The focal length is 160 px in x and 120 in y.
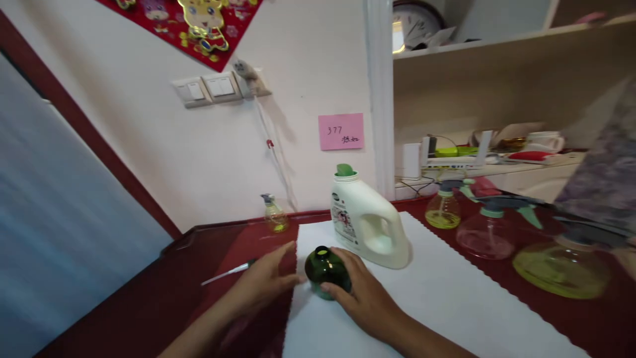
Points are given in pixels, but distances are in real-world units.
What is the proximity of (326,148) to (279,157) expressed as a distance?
16.1 cm

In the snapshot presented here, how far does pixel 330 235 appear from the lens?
1.540ft

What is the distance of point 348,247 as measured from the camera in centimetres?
40.0

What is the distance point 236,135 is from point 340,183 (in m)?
0.392

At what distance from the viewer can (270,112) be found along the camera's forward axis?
0.464 m

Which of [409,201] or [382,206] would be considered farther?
[409,201]

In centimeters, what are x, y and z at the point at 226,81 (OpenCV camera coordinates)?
(-23.4, -34.6, 42.3)

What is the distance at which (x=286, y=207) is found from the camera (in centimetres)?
61.6

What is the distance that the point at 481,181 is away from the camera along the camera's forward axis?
58.7 centimetres

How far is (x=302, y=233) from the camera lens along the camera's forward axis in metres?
0.501

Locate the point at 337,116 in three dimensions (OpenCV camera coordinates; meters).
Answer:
(0.075, -0.251, 0.475)

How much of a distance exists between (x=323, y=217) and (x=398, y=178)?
1.204 ft

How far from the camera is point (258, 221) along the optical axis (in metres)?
0.604

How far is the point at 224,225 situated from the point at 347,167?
59.1cm

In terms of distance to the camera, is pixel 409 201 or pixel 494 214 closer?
pixel 494 214

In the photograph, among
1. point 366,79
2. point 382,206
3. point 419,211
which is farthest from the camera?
point 419,211

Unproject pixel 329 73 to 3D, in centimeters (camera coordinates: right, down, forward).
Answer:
(4.6, -38.3, 43.3)

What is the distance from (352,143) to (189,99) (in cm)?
49.9

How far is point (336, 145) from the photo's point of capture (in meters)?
0.513

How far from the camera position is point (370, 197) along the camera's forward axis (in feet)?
1.010

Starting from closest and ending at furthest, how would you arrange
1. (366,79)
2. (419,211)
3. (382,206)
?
(382,206) → (366,79) → (419,211)

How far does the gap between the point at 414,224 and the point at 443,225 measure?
77mm
